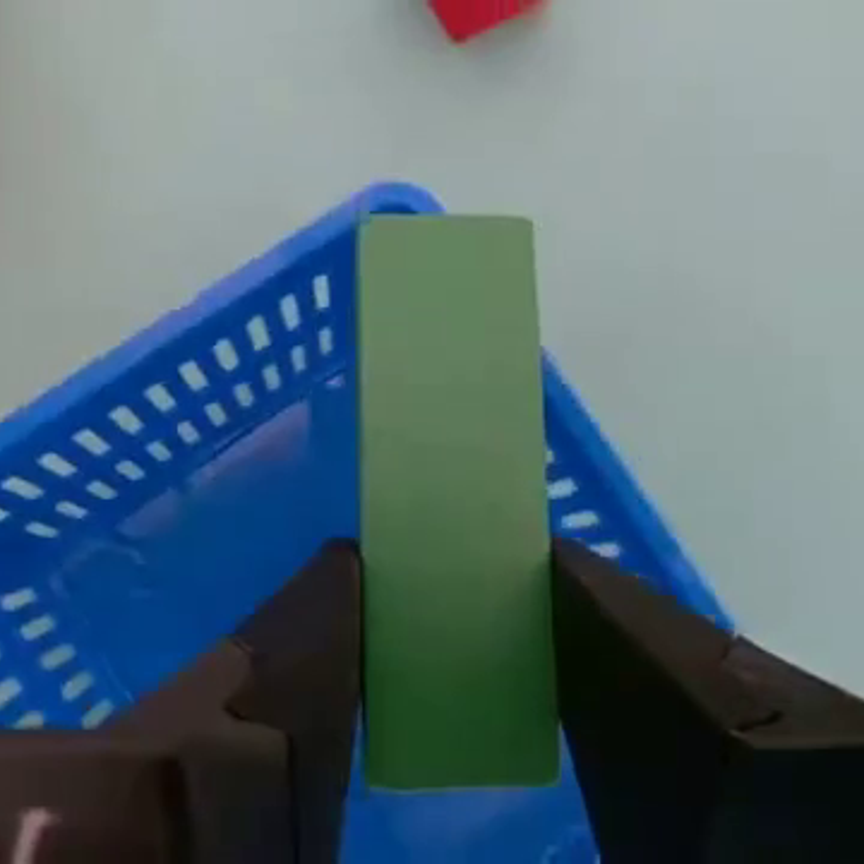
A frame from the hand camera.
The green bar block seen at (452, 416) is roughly 23 millimeters across.
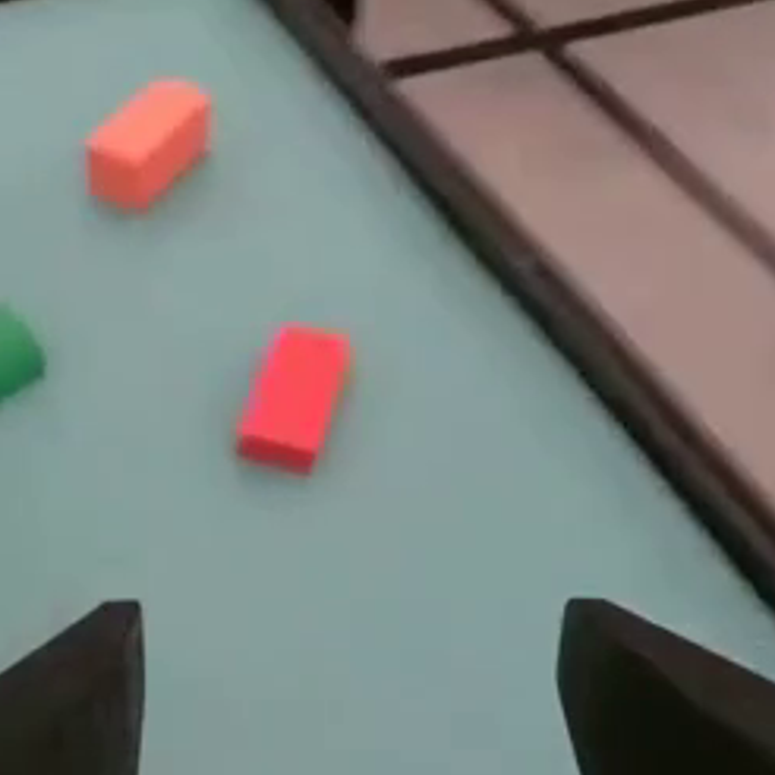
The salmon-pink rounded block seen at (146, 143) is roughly 41 millimeters across.
